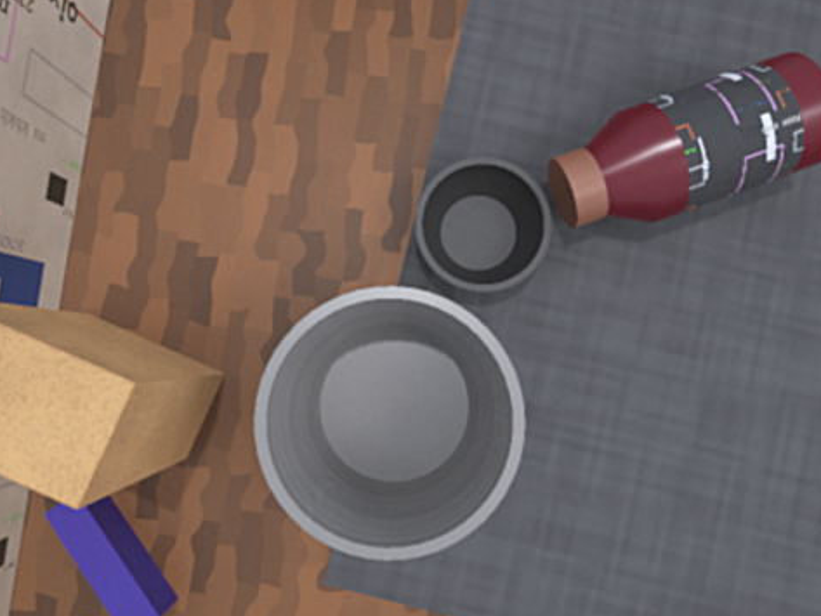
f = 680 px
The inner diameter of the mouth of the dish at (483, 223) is 5.0 centimeters.
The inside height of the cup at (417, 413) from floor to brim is 6.7 centimeters.
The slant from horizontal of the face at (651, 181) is 38°.
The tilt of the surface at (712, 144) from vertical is 78°.
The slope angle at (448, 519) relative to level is 84°.
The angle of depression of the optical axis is 86°.
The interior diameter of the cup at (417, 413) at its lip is 8.3 centimeters.
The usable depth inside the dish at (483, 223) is 2.1 centimeters.
